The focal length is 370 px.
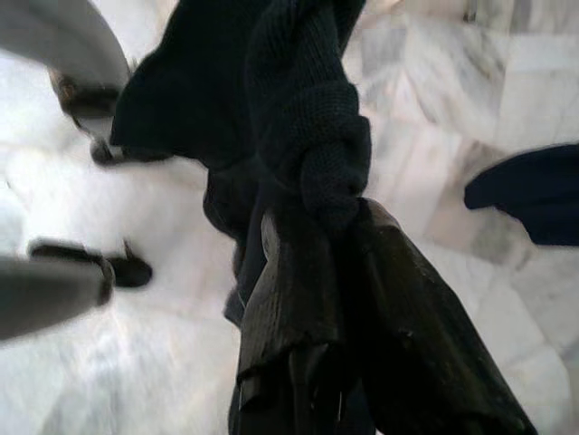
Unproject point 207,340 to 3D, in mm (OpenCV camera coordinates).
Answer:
(-175, 272, 775)

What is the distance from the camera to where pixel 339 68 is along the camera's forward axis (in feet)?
0.258

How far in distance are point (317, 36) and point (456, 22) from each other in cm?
112.5

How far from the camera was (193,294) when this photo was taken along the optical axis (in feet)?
2.535

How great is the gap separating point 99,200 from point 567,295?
1170mm

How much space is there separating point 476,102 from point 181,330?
3.045ft

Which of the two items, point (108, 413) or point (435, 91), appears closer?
point (108, 413)

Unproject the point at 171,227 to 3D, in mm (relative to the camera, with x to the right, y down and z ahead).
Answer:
(-250, 32, 768)

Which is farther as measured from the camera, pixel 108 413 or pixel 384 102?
pixel 384 102

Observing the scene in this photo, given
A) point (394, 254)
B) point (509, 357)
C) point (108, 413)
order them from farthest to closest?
point (509, 357) → point (108, 413) → point (394, 254)

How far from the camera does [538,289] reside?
3.092ft

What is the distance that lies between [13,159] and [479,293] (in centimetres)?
110.0

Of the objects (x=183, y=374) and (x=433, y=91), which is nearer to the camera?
(x=183, y=374)

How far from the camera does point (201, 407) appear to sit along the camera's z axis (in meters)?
0.757

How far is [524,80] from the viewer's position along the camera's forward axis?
100.7 centimetres

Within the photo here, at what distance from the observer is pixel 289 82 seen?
0.258 ft

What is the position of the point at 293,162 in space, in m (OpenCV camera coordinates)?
(0.001, -0.011, 0.078)

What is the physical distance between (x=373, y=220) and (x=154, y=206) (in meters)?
0.755

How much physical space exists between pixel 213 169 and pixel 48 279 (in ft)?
0.790

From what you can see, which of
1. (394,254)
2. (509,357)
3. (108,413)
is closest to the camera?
(394,254)

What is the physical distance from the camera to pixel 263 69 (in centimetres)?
8.2

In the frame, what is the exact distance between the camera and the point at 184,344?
761 millimetres

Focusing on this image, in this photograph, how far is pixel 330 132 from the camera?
0.074 m
